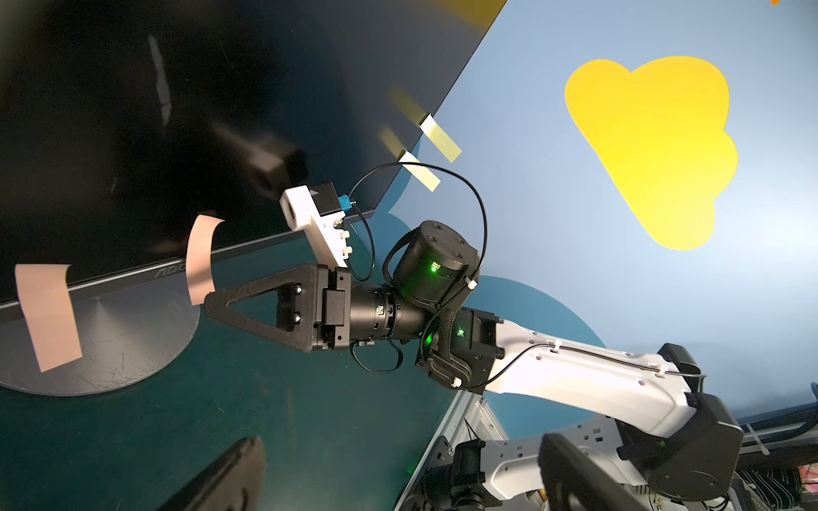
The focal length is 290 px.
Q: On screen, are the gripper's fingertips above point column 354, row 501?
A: Yes.
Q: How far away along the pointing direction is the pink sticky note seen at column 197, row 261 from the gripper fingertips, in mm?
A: 147mm.
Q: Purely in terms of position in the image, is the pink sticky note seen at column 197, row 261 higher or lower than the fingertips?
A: Higher.
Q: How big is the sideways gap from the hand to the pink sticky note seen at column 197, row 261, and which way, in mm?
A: Left 164mm.
